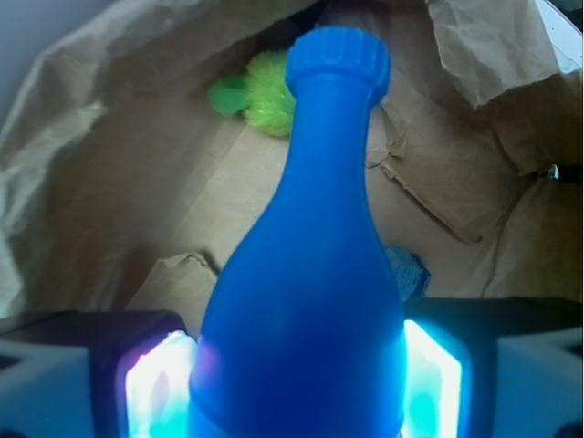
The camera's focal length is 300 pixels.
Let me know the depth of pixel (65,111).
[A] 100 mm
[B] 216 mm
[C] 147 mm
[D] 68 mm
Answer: A
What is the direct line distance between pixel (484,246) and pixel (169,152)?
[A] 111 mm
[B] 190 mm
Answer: B
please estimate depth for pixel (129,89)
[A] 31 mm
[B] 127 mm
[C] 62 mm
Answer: B
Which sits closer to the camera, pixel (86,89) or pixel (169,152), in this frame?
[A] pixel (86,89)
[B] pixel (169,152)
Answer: A
